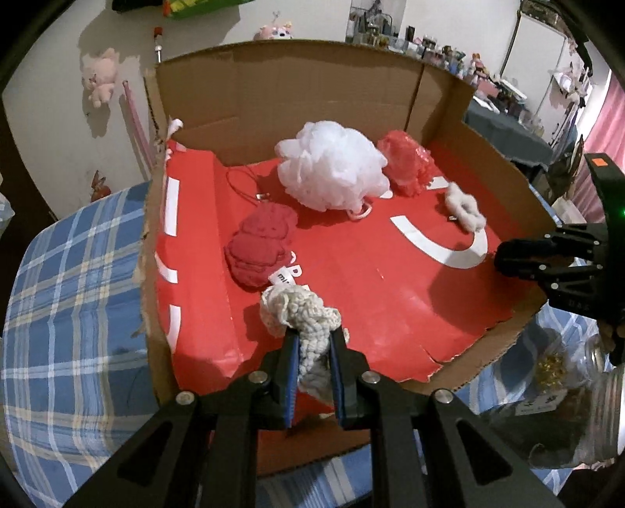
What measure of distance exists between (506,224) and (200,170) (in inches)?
13.49

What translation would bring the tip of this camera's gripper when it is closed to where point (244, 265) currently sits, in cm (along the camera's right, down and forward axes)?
(-4.3, -3.9, 1.7)

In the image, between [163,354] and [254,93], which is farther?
[254,93]

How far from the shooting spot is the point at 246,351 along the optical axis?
0.133m

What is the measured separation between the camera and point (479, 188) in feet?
0.806

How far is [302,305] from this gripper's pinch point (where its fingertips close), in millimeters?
32

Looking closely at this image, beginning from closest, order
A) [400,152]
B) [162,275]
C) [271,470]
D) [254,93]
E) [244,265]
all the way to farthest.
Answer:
[271,470] < [162,275] < [244,265] < [254,93] < [400,152]

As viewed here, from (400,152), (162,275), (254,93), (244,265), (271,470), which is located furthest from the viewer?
(400,152)

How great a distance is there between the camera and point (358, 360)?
0.278ft

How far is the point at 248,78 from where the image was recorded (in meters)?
0.157

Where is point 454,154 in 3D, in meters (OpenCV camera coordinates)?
(0.200, -0.166, 0.268)

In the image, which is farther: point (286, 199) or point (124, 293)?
point (286, 199)

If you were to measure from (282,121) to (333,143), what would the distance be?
0.090 meters

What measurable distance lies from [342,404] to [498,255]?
0.726ft

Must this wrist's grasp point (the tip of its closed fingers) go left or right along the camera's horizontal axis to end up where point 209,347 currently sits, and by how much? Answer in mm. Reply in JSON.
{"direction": "left", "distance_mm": 57}

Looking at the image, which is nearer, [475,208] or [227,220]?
[227,220]

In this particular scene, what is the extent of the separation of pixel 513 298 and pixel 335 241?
18.8 centimetres

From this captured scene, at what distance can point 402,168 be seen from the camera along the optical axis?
0.725 ft

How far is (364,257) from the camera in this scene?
0.614 feet

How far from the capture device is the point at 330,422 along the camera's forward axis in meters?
0.114

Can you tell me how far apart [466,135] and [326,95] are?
19.6cm

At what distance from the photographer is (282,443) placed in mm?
103

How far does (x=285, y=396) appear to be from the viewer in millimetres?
67

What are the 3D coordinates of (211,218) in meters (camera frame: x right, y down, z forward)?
(-0.076, -0.039, 0.166)

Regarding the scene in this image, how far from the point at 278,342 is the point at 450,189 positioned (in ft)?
0.791

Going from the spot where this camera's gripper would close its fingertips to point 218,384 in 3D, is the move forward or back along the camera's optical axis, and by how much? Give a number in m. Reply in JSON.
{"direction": "back", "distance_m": 0.021}

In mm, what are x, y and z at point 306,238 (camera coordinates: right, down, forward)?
(-5, -27, 192)
